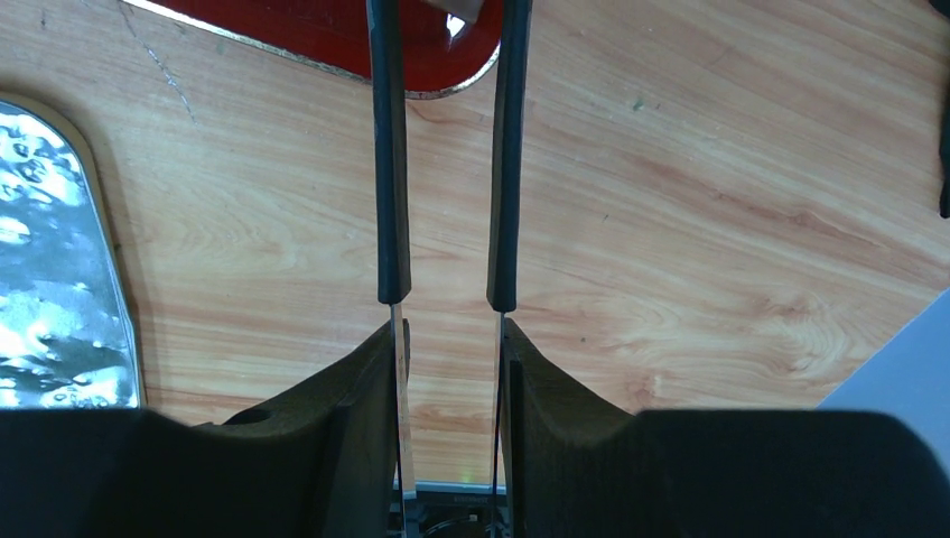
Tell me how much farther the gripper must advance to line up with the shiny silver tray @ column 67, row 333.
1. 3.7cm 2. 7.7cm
1. 3.7cm
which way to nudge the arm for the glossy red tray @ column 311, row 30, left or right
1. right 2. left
2. left
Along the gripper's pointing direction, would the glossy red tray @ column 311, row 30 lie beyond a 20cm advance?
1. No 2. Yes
1. No
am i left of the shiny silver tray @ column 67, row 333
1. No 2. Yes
1. No
